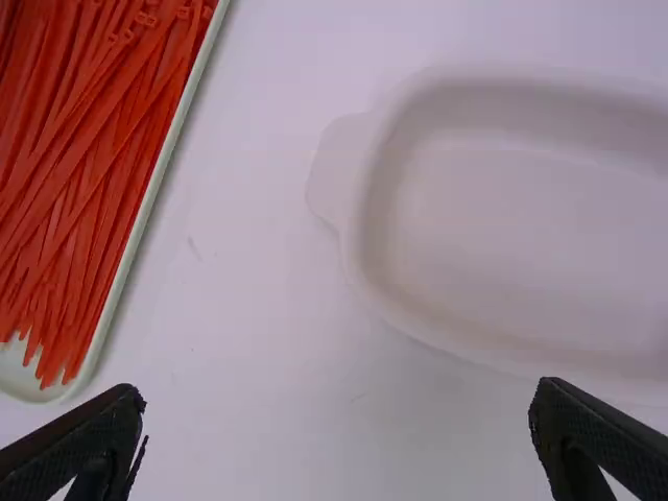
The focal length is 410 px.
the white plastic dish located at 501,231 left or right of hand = Right.
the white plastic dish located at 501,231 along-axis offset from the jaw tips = 142 mm.
